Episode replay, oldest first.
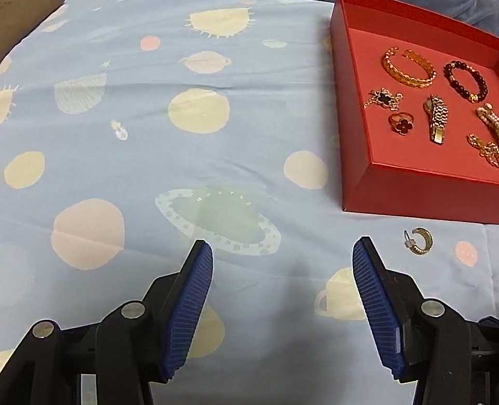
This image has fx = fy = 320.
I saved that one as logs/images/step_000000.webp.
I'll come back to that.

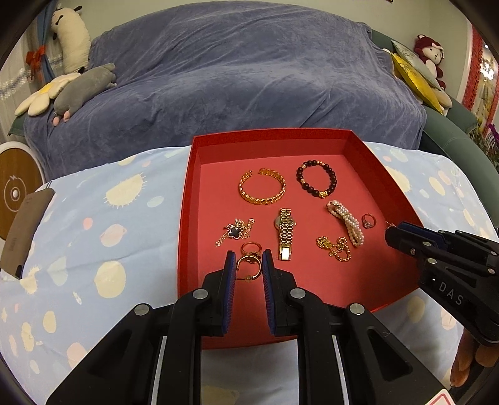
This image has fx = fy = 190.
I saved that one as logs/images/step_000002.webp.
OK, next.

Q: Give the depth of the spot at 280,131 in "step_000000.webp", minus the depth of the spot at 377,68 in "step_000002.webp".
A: -56.0 centimetres
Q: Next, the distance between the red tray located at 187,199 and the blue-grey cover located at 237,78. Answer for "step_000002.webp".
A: 64.7 centimetres
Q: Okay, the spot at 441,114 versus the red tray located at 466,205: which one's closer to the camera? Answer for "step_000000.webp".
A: the red tray located at 466,205
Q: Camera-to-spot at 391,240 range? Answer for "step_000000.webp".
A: 18.4 centimetres
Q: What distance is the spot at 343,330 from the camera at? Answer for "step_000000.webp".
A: 15.5 centimetres
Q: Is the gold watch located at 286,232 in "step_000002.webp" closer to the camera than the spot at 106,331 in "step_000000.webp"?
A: nope
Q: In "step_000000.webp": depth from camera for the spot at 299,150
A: 21.4 centimetres
